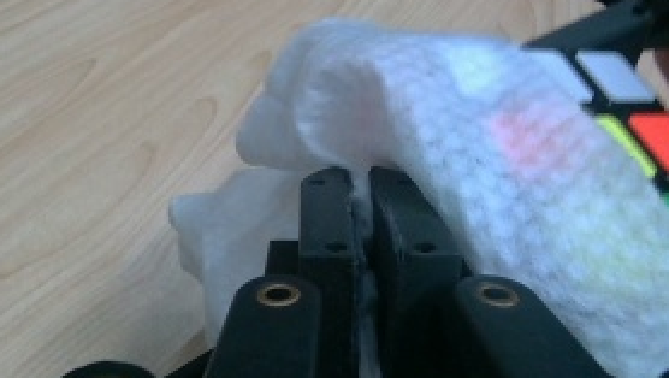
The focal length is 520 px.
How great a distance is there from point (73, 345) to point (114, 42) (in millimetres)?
168

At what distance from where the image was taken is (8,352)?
171mm

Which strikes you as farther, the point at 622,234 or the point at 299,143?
the point at 299,143

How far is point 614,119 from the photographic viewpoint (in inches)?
4.09

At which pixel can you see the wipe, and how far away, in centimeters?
(470, 169), 8.4 centimeters

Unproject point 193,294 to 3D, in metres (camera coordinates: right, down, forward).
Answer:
(-0.054, 0.041, 0.197)

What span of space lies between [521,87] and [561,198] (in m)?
0.027

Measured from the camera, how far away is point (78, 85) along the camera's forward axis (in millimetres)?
251

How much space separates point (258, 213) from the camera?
11.8cm

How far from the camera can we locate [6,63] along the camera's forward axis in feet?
0.824

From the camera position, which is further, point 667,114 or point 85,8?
point 85,8

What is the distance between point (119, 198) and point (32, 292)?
50mm

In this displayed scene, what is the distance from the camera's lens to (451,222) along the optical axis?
84 millimetres

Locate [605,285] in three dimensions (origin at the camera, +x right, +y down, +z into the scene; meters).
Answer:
(0.040, 0.014, 0.079)

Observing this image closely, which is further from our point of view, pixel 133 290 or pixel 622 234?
pixel 133 290

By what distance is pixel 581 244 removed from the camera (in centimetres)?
8.0

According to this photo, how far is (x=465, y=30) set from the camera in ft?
1.124

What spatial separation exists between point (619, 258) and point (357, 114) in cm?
4.9
